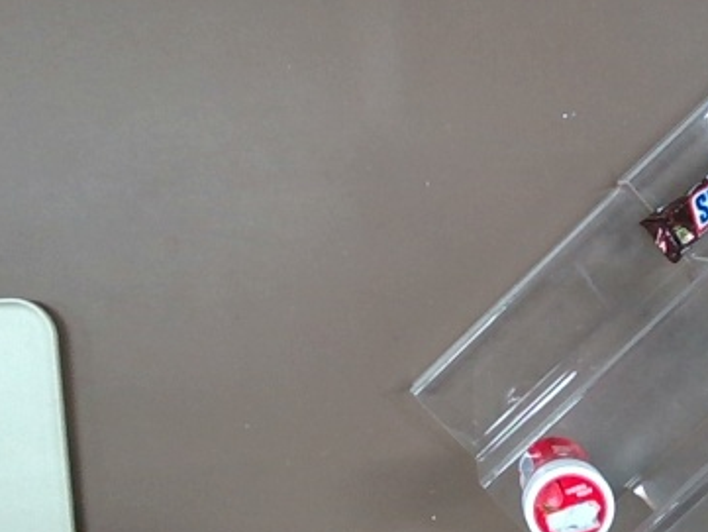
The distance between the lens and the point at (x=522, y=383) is 23.9 inches.
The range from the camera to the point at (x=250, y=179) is 25.0 inches.
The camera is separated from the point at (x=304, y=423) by 24.9 inches.
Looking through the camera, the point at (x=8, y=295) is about 26.2 inches away.
